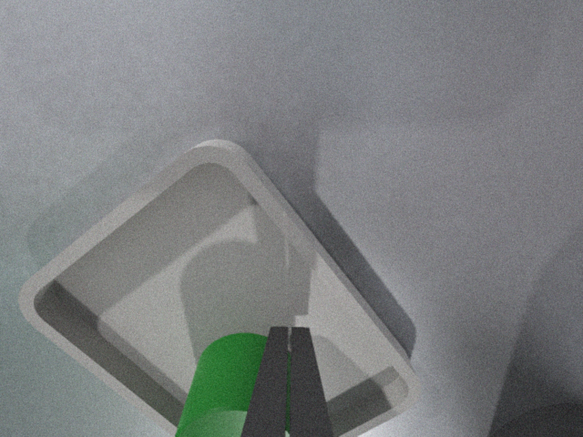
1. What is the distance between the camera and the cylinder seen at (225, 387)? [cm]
about 10.3 cm
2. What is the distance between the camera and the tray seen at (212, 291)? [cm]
about 12.0 cm
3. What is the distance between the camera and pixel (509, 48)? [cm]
about 9.7 cm
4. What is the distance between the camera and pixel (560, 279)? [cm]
about 12.5 cm
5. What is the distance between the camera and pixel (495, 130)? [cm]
about 10.5 cm
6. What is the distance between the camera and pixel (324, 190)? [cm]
about 11.1 cm
